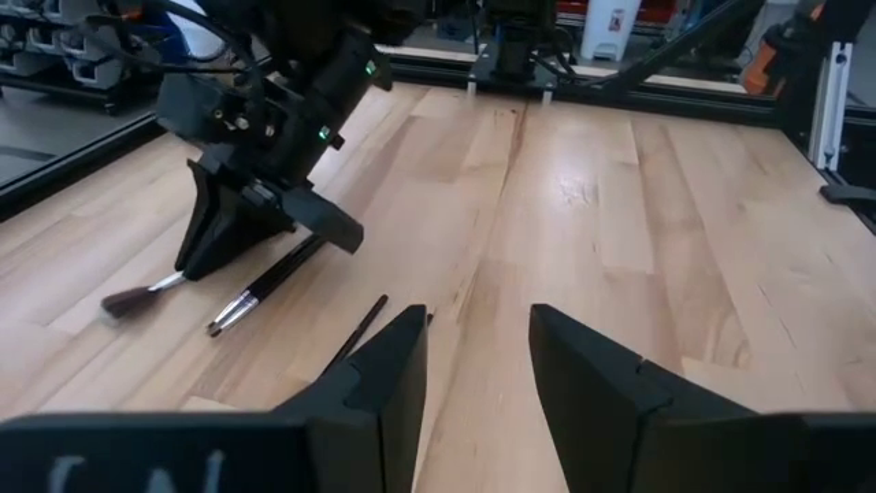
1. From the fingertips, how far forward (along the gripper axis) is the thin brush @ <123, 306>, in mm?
163 mm
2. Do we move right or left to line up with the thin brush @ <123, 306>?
left
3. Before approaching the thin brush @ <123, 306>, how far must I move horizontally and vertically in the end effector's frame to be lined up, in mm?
221 mm left; 78 mm down
